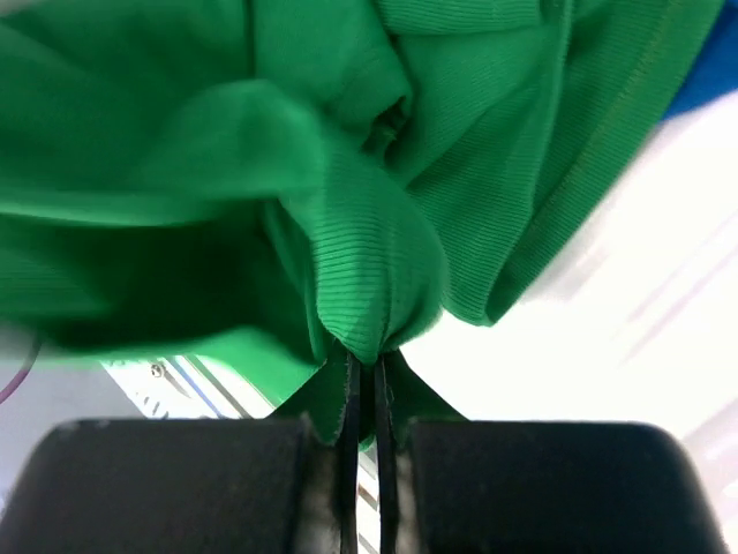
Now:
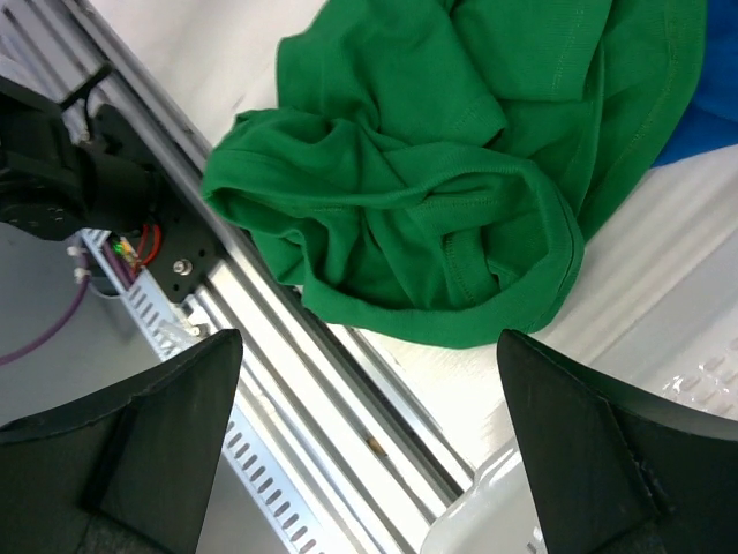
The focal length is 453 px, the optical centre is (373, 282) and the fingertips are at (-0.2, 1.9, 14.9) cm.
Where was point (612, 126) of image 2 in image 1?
[594, 61]
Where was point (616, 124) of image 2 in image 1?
[599, 55]
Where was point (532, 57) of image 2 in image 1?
out of view
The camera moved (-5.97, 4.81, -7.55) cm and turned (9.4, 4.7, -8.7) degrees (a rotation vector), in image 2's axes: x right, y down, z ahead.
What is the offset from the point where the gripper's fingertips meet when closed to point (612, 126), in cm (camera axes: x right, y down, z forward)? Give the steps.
In image 1: (594, 61)
Lens distortion: small
With the camera's turn undone = (594, 61) rotated by (-9.4, -4.7, 8.7) degrees = (561, 182)
Shift in y = 182 - 126 = 56 px
Pixels from centre = 182 - 282 = -100 px
Depth = (focal length * move down - pixels from centre * move ahead) / shift = (453 * 4.81 - (-100) * (-7.55)) / 56 = (2178.93 - 755) / 56 = 1423.93 / 56 = 25.4 cm
Right of the camera ≈ 13.6 cm
Down from the camera ≈ -8.8 cm
From the fingertips = (right, down, depth) - fingertips = (13.6, -8.8, 25.4) - (-0.2, 1.9, 14.9) = (13.8, -10.7, 10.5) cm
Would closing now pinch that exact spot? no
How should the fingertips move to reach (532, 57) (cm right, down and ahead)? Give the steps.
In image 1: out of view, so can't triangulate
Depth by eye ≈ 25.3 cm
Right of the camera ≈ 9.0 cm
Down from the camera ≈ -12.7 cm
From the fingertips = (right, down, depth) - fingertips = (9.0, -12.7, 25.3) - (-0.2, 1.9, 14.9) = (9.2, -14.6, 10.4) cm
Would closing now pinch that exact spot? no
